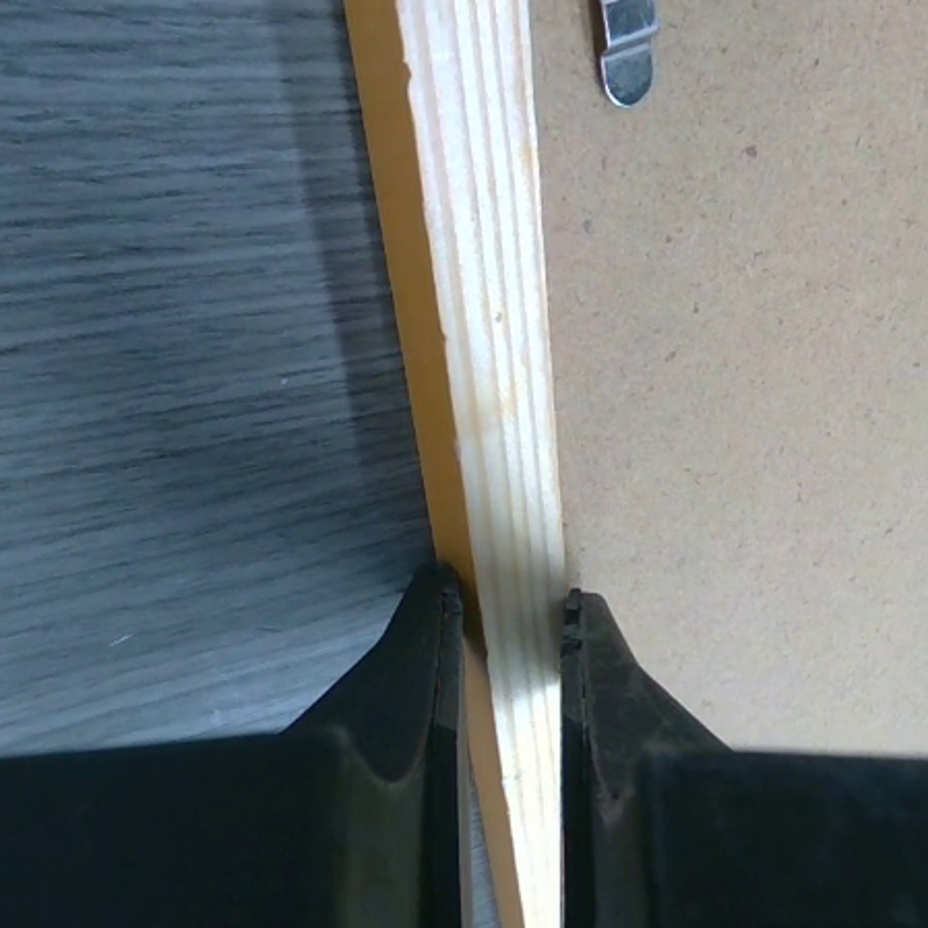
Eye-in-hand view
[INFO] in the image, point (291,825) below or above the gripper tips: below
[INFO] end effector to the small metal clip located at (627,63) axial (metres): 0.036
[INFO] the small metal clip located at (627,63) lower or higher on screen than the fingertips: higher
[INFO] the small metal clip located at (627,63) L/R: right
